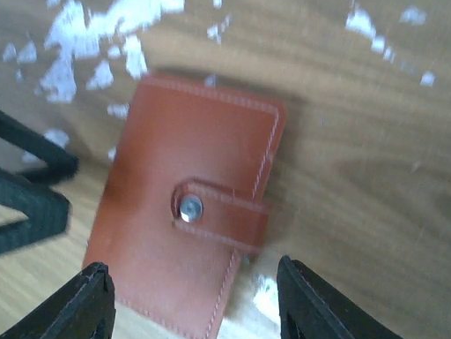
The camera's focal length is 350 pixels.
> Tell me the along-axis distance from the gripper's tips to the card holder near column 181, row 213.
49 mm
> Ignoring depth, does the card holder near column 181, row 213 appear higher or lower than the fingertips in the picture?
higher
